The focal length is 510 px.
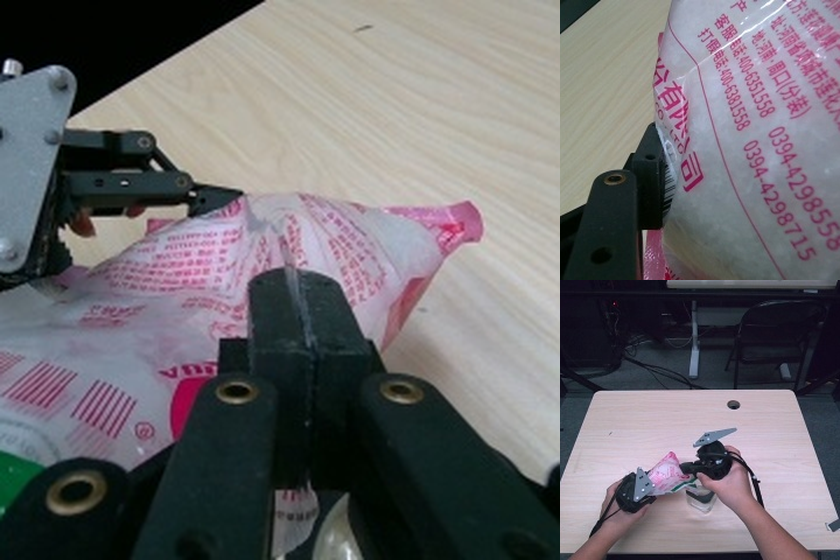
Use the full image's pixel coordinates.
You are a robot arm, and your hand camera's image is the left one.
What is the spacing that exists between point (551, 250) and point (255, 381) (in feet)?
0.848

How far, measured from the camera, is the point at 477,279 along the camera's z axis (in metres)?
0.282

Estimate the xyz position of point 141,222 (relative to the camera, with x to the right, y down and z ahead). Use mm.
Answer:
(-98, -40, 352)

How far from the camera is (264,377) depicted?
8.1 centimetres

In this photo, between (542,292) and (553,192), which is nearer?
(542,292)

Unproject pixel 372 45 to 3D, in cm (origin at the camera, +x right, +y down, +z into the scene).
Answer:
(7.3, -18.7, 40.7)

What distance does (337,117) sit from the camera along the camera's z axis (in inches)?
14.60

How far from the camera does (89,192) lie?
0.193 meters

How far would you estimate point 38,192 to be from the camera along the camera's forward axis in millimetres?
135

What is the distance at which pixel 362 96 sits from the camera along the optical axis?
0.378 m

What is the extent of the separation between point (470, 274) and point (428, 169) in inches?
3.22

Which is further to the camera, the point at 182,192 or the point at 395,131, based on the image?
the point at 395,131

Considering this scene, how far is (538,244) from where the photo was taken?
287 mm

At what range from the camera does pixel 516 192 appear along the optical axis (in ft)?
1.009

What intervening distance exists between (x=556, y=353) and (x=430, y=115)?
182mm

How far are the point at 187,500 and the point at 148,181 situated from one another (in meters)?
0.169

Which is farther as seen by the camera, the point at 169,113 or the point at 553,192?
the point at 169,113

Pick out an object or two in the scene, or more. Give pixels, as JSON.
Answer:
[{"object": "bag", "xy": [220, 269]}]
